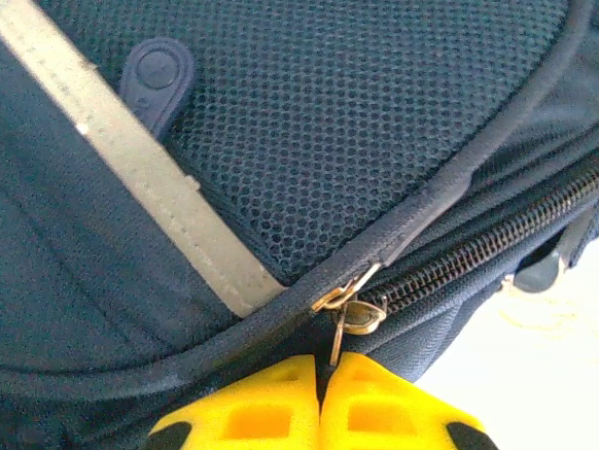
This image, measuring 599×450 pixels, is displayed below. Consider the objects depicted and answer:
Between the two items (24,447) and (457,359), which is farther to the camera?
(457,359)

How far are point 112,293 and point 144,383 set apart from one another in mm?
23

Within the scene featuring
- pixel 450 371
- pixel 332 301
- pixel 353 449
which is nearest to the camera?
pixel 353 449

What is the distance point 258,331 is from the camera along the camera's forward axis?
0.085 meters

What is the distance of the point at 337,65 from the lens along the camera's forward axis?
10.2 centimetres

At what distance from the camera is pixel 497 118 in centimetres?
9.5

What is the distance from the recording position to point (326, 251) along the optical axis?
0.090m

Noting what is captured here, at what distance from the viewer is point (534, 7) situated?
101 millimetres

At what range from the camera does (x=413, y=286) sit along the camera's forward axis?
9.4cm

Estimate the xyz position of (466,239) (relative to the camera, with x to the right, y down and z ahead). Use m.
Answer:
(0.041, 0.004, 0.098)

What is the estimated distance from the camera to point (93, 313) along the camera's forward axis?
98mm

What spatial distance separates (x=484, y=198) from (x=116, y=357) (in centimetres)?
9.6

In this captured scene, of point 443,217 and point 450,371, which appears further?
point 450,371

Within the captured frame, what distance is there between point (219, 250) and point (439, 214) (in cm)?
5.2

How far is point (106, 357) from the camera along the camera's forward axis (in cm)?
9.4

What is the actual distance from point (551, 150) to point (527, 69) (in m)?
0.022

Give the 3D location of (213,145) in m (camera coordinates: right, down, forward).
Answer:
(-0.021, -0.019, 0.099)

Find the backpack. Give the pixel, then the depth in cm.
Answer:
(365, 115), 9.9 cm
